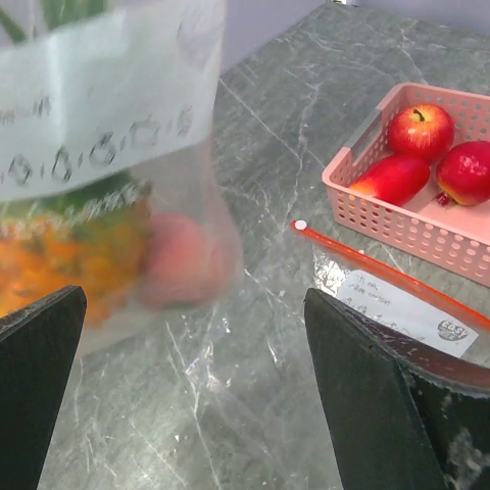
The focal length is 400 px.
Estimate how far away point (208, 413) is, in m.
0.436
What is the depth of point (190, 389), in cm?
45.7
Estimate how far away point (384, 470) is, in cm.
8.2
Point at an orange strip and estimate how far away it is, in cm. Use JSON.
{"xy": [412, 286], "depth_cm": 45.5}
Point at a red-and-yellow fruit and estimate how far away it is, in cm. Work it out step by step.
Pixel: (395, 179)
Endpoints: (376, 162), (410, 198)
Span in pixels = sqrt((410 - 376)^2 + (198 - 162)^2) = 50 px
Physical span: about 6.2 cm
Depth = focal length * physical span / span in pixels = 400 * 6.2 / 50 = 49.6 cm
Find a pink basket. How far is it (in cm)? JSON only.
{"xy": [468, 240], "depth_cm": 38.9}
